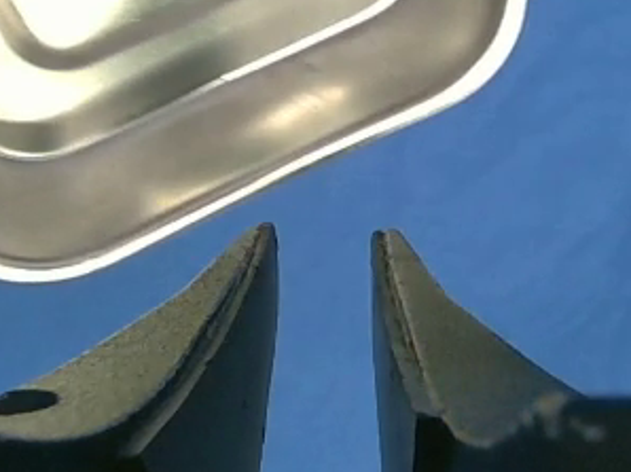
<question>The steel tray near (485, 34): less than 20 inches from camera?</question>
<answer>Yes.</answer>
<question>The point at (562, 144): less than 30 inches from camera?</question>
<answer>Yes.</answer>
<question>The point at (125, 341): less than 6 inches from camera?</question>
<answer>Yes.</answer>
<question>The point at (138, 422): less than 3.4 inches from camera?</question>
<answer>Yes.</answer>
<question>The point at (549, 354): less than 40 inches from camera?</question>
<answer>Yes.</answer>
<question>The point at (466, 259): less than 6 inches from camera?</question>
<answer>No.</answer>
